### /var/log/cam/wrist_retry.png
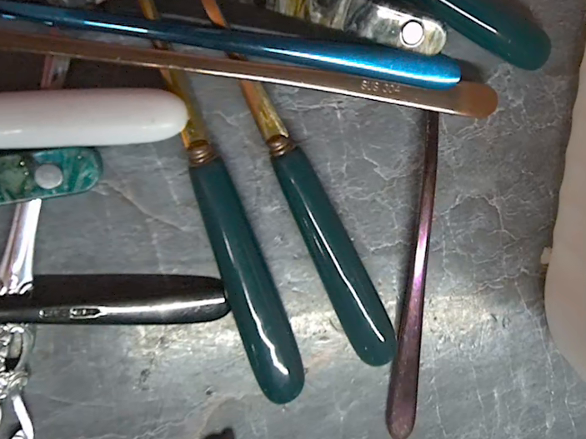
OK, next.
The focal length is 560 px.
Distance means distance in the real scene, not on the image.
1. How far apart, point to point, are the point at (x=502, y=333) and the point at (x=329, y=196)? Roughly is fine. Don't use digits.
Ten centimetres.
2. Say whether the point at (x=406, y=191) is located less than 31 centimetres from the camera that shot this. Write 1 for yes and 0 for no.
1
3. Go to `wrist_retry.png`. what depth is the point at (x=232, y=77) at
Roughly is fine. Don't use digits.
Seventeen centimetres.
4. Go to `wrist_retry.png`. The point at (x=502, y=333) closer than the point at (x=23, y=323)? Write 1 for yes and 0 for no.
0
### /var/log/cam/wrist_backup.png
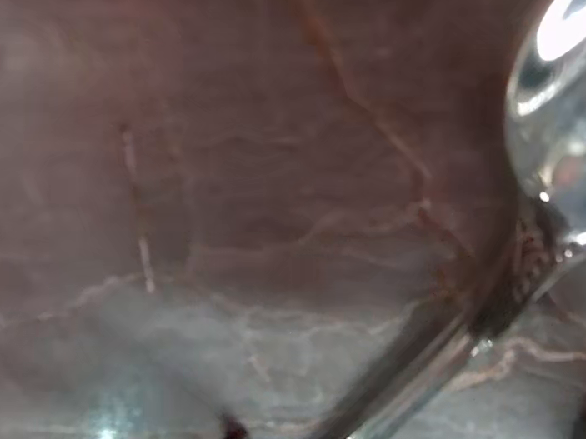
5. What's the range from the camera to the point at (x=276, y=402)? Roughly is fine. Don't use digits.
Nine centimetres.
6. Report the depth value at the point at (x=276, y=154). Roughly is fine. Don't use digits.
Six centimetres.
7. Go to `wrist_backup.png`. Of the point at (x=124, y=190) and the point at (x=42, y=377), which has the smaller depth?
The point at (x=124, y=190).
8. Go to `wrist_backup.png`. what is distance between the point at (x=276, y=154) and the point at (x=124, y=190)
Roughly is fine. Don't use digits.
Two centimetres.
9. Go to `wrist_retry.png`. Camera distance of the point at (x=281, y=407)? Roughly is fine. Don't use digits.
Twenty-two centimetres.
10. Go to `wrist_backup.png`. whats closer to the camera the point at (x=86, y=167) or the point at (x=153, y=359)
The point at (x=86, y=167).
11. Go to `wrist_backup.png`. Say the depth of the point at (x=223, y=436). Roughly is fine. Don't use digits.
Ten centimetres.
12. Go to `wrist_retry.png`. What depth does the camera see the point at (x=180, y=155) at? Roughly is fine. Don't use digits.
Eighteen centimetres.
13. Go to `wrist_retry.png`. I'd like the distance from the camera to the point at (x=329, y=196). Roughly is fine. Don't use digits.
Twenty centimetres.
